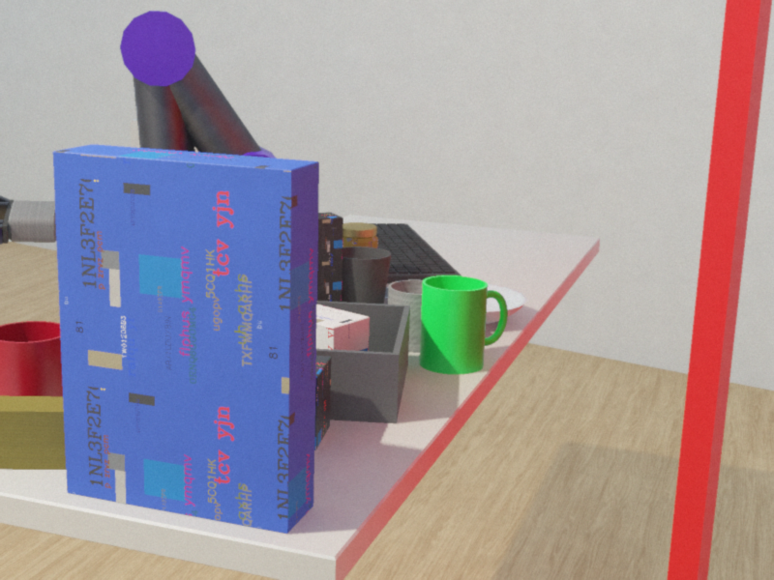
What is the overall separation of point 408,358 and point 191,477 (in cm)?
49.7

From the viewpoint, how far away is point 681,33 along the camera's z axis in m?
3.962

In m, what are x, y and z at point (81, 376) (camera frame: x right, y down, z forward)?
(-0.256, 0.073, 0.932)

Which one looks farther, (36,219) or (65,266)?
(36,219)

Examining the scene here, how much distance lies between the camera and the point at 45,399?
1028mm

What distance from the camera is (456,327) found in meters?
1.302

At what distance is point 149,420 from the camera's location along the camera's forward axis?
92.0 cm

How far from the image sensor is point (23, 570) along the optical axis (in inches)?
101.78

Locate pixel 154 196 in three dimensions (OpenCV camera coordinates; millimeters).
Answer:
(-183, -73, 872)

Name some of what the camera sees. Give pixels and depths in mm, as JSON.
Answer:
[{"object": "mug", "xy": [457, 324], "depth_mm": 1301}]

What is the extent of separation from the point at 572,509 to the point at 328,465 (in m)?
2.080

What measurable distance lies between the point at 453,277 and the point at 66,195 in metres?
0.582

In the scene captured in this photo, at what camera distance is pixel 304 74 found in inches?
191.37

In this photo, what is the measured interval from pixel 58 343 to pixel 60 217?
239mm

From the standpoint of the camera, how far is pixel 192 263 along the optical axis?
0.874 metres

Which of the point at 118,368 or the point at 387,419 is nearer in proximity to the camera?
the point at 118,368

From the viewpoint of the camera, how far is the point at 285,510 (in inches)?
35.33

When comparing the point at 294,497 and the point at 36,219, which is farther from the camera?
the point at 36,219
